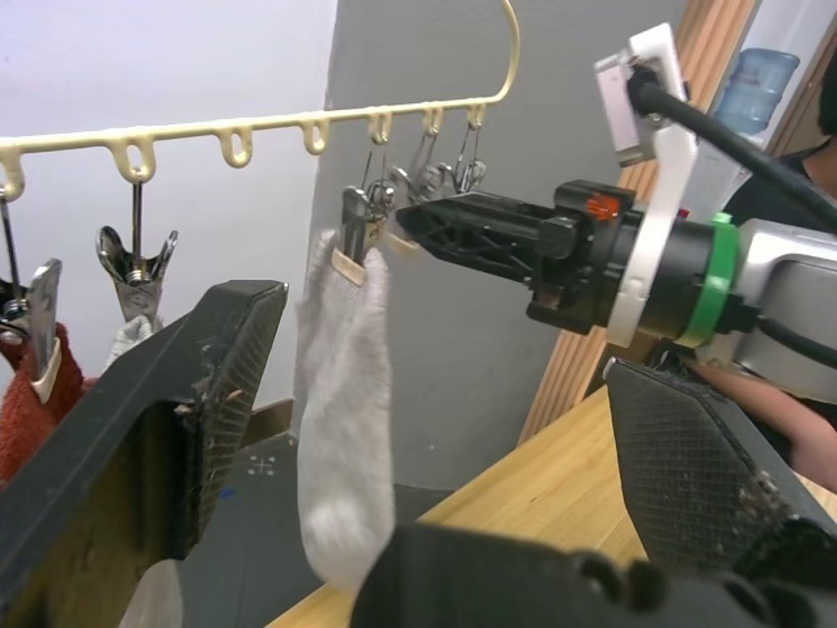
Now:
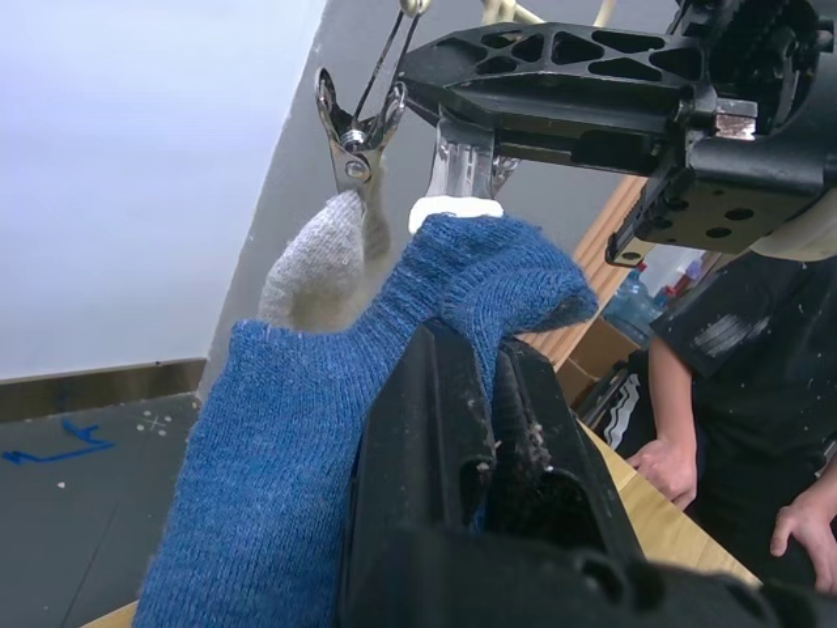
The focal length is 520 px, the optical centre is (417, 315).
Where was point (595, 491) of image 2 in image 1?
on the gripper
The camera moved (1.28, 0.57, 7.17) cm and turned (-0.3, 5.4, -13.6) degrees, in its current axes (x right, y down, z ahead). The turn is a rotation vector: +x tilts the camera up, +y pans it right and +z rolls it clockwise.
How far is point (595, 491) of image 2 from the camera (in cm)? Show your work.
In image 1: it moves with the camera, so can't triangulate
Estimated depth: about 6.2 cm
